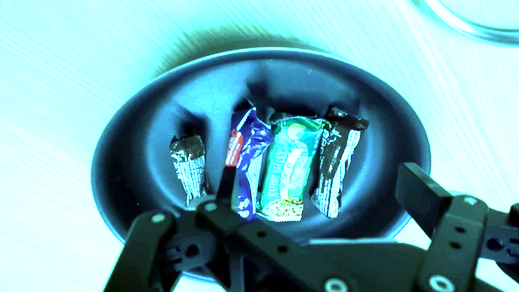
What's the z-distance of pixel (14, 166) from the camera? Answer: 29.1 centimeters
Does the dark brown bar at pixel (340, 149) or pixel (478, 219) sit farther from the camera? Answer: the dark brown bar at pixel (340, 149)
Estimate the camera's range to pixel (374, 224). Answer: 31.0 centimeters
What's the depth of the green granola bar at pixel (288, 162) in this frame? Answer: 27.1 centimeters
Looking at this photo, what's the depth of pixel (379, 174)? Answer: 30.3 centimeters
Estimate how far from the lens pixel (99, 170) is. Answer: 22.0 centimeters
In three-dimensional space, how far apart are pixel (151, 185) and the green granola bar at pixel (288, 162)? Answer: 14.5 centimeters
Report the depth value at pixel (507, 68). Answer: 25.6 centimeters
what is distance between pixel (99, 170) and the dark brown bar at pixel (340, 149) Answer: 19.5 centimeters
